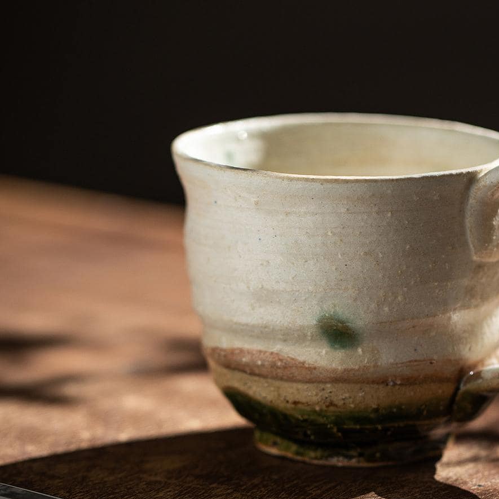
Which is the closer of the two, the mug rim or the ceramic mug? The ceramic mug
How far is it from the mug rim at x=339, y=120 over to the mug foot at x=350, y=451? 4.0 inches
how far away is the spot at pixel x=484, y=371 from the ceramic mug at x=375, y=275 1.6 inches
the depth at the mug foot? 16.4 inches
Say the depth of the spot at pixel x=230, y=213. 15.7 inches
